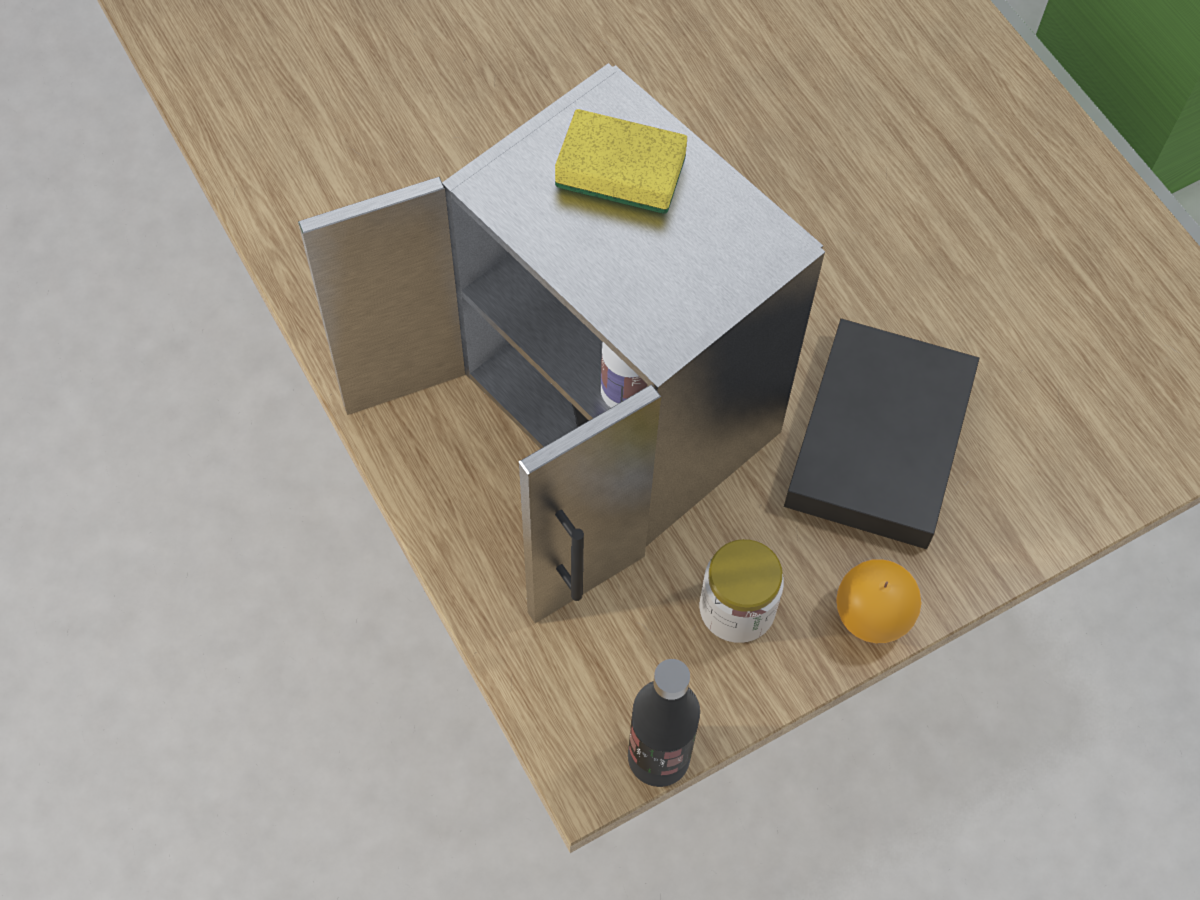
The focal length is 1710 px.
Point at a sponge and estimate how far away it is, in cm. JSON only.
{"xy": [620, 161], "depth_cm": 148.7}
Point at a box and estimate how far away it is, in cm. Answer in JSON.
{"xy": [883, 434], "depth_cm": 174.6}
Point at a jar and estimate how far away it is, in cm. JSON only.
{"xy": [741, 591], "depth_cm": 160.6}
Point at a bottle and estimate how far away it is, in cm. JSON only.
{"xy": [663, 726], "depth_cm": 147.7}
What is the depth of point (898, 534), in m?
1.722
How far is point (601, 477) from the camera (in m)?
1.483
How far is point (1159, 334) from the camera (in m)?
1.851
